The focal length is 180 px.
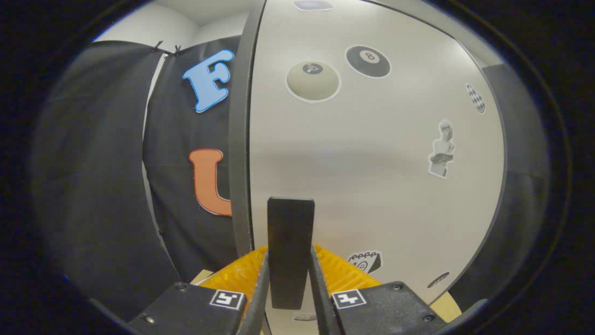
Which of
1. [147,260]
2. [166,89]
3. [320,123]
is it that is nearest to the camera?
[320,123]

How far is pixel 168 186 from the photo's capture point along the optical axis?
2.113 ft

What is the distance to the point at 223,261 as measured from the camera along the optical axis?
64.1 centimetres

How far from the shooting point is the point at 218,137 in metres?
0.669

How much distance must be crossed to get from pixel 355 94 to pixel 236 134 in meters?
0.127

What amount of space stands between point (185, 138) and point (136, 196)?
0.397 metres

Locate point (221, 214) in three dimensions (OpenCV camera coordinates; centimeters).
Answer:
(-31.0, 21.7, 64.9)

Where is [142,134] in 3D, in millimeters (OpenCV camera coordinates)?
(-734, -210, 597)

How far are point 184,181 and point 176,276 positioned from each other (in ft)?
2.147

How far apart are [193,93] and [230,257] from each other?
34.93 inches

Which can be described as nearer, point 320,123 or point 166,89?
point 320,123

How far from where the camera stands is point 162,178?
0.641 m

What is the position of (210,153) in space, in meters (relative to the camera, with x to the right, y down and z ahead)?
(-0.352, -0.074, 0.665)

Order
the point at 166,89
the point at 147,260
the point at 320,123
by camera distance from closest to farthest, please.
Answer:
the point at 320,123
the point at 147,260
the point at 166,89

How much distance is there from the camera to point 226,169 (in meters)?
0.662

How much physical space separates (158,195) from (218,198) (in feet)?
1.085

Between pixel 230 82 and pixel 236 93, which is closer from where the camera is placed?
pixel 236 93

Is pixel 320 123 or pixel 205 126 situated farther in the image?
pixel 205 126

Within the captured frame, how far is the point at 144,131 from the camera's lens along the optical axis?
2.039ft

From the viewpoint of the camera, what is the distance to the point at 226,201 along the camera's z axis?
65.3 centimetres

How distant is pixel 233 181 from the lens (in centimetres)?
17.1

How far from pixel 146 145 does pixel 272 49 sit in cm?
84.4

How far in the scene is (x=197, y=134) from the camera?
2.192 ft
